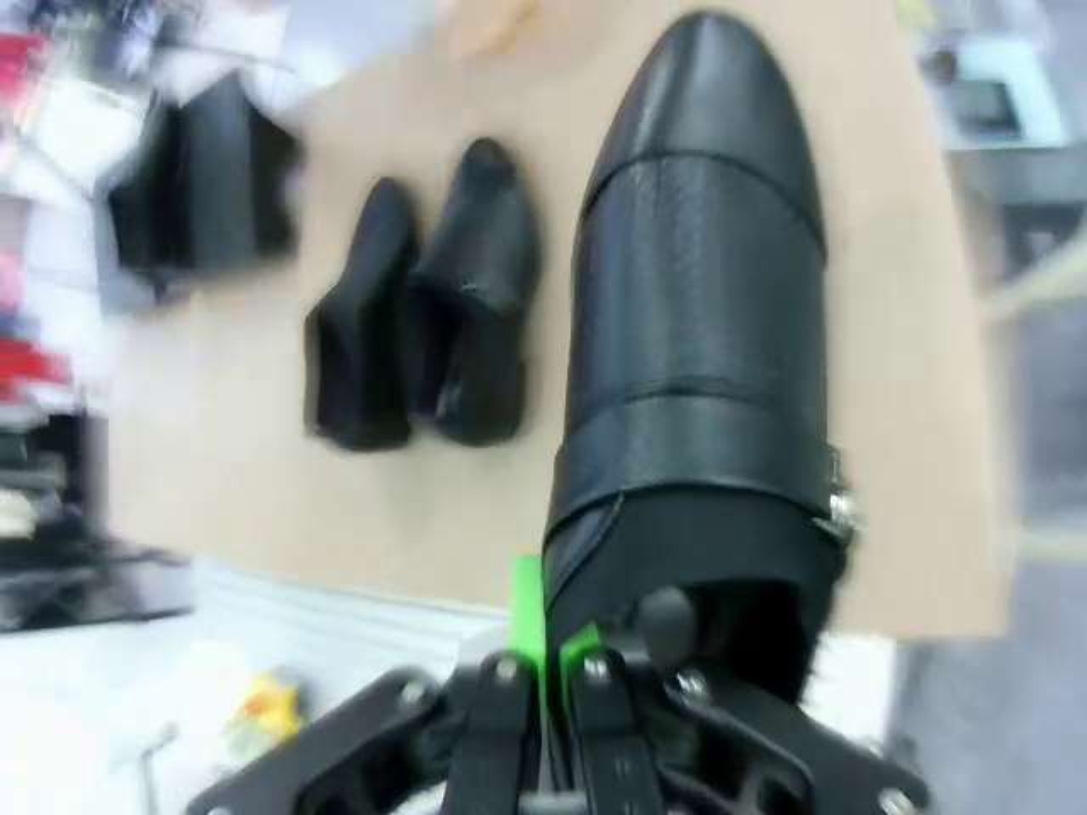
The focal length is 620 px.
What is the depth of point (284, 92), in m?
2.122
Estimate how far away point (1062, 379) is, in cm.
96.0
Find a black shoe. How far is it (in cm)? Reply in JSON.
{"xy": [469, 289], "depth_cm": 44.6}
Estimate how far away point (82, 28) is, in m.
2.341
